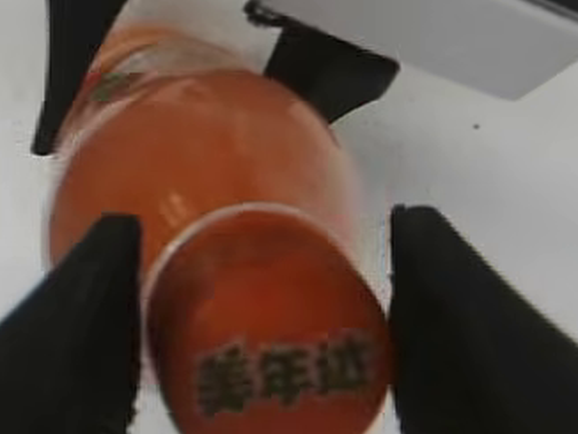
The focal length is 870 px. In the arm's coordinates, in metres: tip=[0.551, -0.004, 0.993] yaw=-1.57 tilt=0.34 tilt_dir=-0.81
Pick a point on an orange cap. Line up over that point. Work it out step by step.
Orange cap: pixel (268, 353)
Going straight down, the gripper lands at: (266, 280)
Offset right in the image ≈ -0.005 m
Offset up in the image ≈ -0.002 m
Image right, in the arm's axes = (cos(yaw), sin(yaw)) = (cos(-1.57), sin(-1.57)) = (0.001, -1.000)
Image up, in the arm's axes = (-sin(yaw), cos(yaw)) = (1.000, 0.001)
Move = offset right × image right + offset up × image up = -0.005 × (0.001, -1.000) + (-0.002) × (1.000, 0.001) = (-0.002, 0.005) m
Goal = tip + move = (0.551, -0.004) + (-0.002, 0.005) = (0.549, 0.001) m
Distance to move = √((-0.002)² + 0.005²) = 0.005 m
Lined up to begin with (within 0.02 m)? 0.005 < 0.02, so yes
